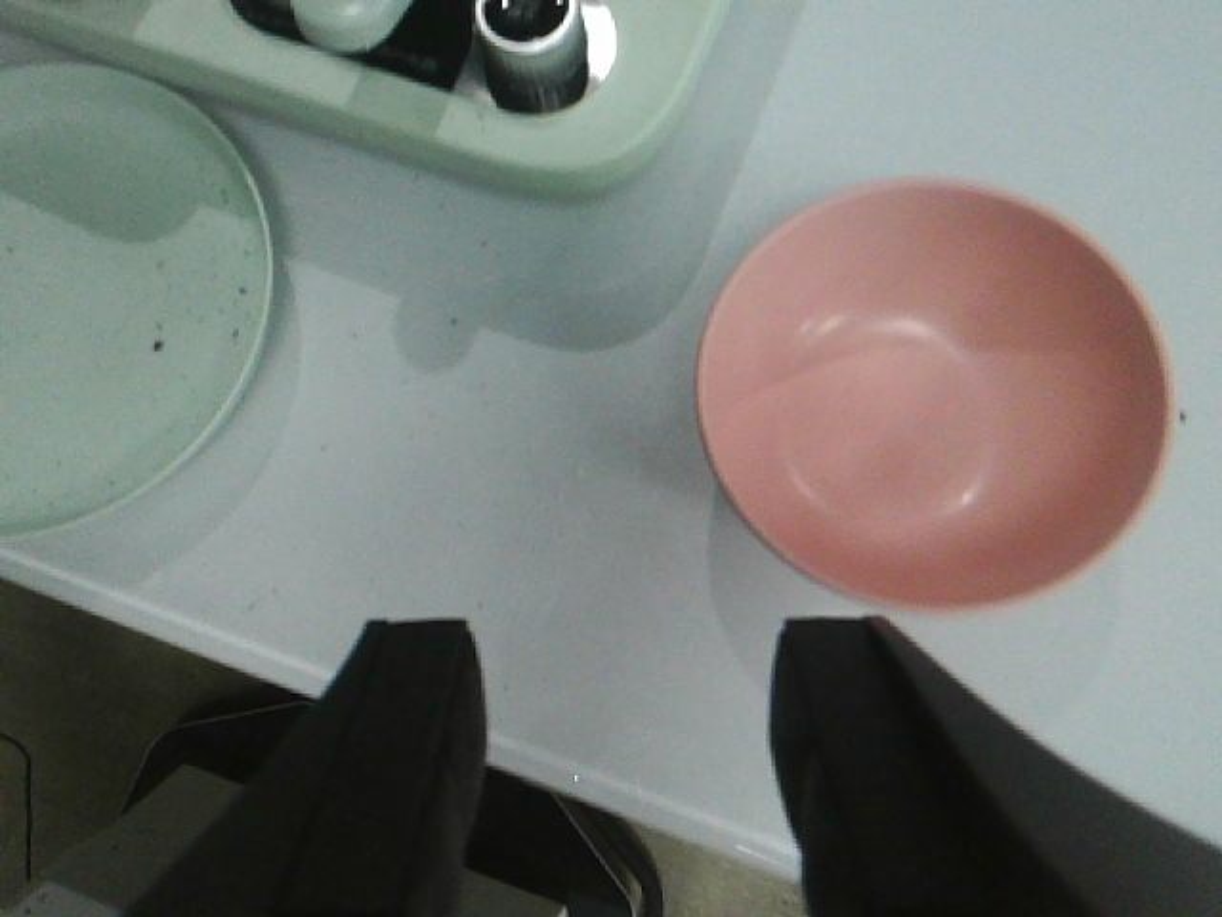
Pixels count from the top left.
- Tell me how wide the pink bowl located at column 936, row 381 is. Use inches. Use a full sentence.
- From the image, the width of the pink bowl located at column 936, row 381 is estimated at 5.1 in.
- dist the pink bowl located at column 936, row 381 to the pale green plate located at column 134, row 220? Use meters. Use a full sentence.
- A string stretched from the pink bowl located at column 936, row 381 to the pale green plate located at column 134, row 220 would measure 0.296 m.
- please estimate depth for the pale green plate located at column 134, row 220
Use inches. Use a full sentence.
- Measured from the camera, the pale green plate located at column 134, row 220 is 13.8 in away.
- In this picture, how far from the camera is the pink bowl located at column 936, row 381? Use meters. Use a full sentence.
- Measured from the camera, the pink bowl located at column 936, row 381 is 0.313 m away.
